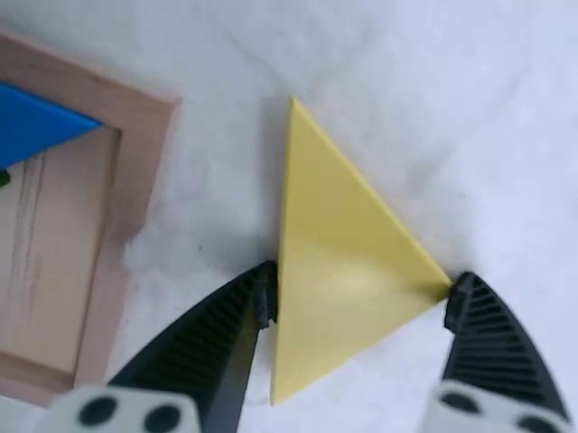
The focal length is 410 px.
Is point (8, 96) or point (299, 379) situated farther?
point (299, 379)

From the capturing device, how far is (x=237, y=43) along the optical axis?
89 millimetres

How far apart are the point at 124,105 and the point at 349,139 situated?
2.03 inches

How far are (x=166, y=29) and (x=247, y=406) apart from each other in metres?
0.12

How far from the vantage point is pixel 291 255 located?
109mm

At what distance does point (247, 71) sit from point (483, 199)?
0.215 feet

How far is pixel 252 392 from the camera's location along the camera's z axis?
139 mm

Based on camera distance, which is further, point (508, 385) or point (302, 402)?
point (302, 402)

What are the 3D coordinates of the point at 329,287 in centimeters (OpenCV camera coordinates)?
(0.8, 2.0, 11.4)

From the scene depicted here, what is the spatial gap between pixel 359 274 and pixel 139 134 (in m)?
0.07

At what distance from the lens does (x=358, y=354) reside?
0.13 meters

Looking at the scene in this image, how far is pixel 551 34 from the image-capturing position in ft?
0.28

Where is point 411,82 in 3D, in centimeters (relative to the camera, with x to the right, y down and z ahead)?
(2.5, -3.0, 9.1)

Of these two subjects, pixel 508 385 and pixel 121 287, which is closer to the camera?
pixel 508 385

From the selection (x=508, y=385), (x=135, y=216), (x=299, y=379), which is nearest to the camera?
(x=508, y=385)

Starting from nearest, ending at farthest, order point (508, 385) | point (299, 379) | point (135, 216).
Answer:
point (508, 385) < point (135, 216) < point (299, 379)

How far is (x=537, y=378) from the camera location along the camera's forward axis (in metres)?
0.08

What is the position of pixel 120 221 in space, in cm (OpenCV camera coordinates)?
(-4.5, 0.1, 10.4)

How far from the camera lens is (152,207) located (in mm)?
106

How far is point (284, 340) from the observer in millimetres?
123

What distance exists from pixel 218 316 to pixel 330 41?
0.223 ft

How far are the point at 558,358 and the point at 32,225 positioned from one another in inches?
6.26

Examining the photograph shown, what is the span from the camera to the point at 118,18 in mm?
88
